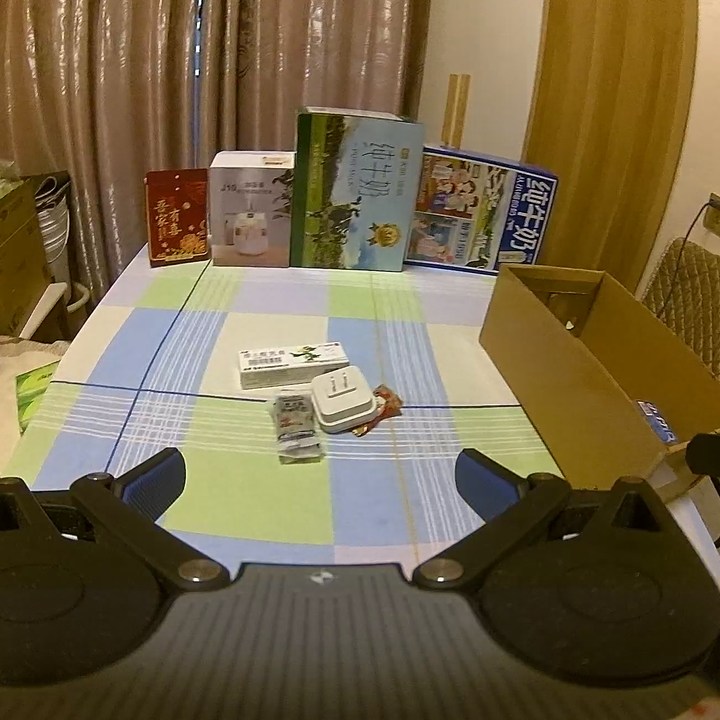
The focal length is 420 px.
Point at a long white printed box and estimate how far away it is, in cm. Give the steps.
Position in the image: (274, 366)
Endpoints: (239, 370), (347, 359)
Span in pixels = sqrt((347 - 239)^2 + (370 - 359)^2) = 109 px
Real span ≈ 12.4 cm
Distance = focal length * real span / span in pixels = 420 * 12.4 / 109 = 47.8 cm
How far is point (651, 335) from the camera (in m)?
0.444
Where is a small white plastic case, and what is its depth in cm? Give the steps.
Position in the image: (345, 401)
Endpoints: (315, 408), (371, 390)
Span in pixels = sqrt((371 - 315)^2 + (408 - 390)^2) = 59 px
Real span ≈ 6.1 cm
Distance = focal length * real span / span in pixels = 420 * 6.1 / 59 = 43.4 cm
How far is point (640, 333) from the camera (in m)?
0.467
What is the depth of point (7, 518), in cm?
6.8
